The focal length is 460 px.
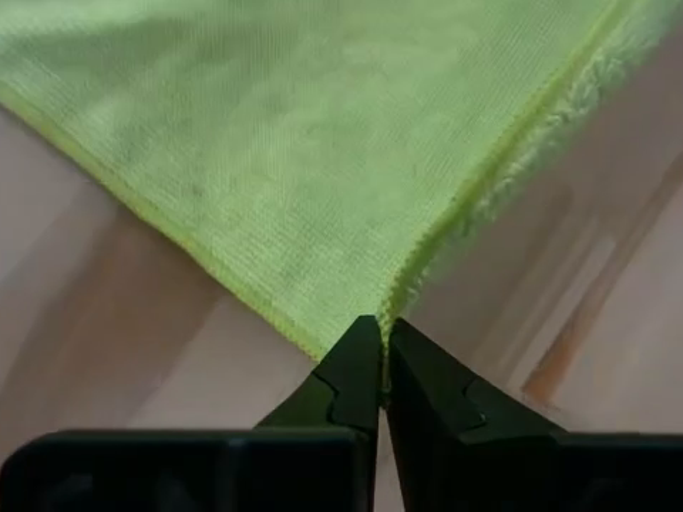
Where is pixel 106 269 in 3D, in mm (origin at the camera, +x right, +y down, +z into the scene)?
(-76, 4, 150)

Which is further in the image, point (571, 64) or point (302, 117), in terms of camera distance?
point (571, 64)

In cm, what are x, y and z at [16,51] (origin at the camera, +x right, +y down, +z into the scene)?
(-9.7, -6.1, 13.7)

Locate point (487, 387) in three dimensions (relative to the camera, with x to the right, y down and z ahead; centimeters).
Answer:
(2.2, 2.0, 7.0)

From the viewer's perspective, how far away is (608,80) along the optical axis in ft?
0.639

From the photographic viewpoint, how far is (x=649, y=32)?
0.199 metres

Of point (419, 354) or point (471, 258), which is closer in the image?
point (419, 354)

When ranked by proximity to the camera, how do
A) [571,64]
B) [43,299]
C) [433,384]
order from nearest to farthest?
[433,384], [43,299], [571,64]

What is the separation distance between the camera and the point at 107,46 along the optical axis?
0.144 m

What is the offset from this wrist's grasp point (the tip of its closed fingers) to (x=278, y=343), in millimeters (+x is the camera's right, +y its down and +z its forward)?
(-34, 12, 58)

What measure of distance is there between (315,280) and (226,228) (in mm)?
36

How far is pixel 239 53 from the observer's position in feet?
0.509

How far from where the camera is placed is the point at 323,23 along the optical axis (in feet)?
0.530

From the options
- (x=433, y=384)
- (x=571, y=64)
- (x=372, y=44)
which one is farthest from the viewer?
(x=571, y=64)

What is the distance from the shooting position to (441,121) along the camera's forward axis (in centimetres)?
17.5

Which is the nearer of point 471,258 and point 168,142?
point 168,142

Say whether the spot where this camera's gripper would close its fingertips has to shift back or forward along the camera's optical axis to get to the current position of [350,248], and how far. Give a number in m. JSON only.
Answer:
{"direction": "forward", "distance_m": 0.058}

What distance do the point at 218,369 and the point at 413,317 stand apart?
0.248 ft

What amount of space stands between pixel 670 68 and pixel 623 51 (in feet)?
0.093

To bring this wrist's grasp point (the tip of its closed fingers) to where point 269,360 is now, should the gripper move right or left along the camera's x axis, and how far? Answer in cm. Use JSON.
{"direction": "left", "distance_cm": 3.7}

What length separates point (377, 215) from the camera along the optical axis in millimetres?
170

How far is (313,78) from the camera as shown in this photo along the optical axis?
163 mm

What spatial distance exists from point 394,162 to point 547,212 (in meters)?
0.072

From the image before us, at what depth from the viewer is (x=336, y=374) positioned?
0.074 metres

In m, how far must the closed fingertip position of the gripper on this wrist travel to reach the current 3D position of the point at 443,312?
0.081

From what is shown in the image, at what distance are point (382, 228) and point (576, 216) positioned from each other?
0.300 ft

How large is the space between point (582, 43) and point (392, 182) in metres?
0.103
